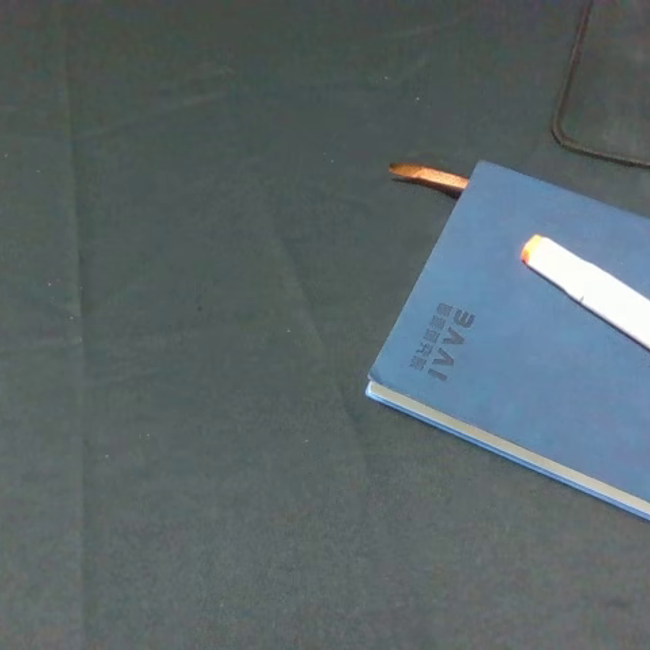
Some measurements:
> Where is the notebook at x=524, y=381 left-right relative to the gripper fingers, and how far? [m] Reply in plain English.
The lateral move that lines the hand up with the notebook at x=524, y=381 is 0.106 meters to the right.
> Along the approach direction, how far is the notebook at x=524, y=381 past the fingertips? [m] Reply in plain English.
Moving straight along its axis, the tool tip reaches the level of the notebook at x=524, y=381 after 0.234 meters.
